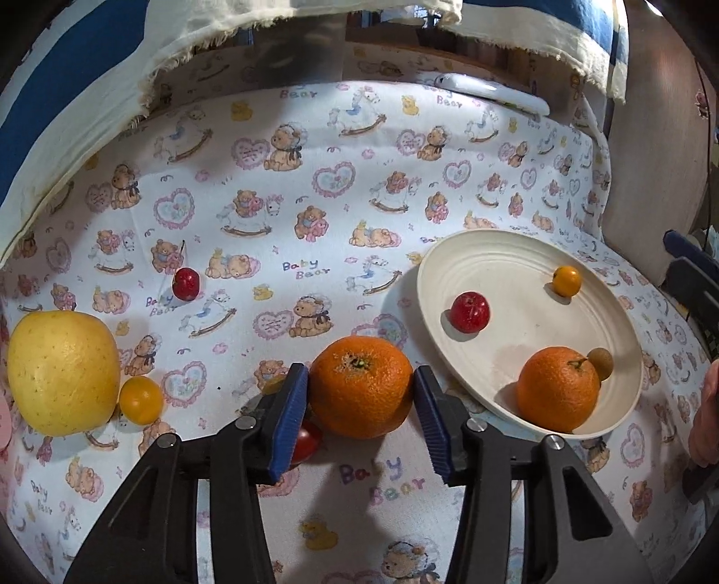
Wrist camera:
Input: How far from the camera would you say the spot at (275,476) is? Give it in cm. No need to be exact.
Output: 6
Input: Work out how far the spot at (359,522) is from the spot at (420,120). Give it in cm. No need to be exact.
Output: 28
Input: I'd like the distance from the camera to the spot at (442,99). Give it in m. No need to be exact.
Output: 0.19
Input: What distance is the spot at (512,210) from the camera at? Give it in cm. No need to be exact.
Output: 30
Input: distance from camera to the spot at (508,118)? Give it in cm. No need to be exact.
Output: 21
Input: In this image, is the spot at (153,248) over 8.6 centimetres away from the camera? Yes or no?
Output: Yes.
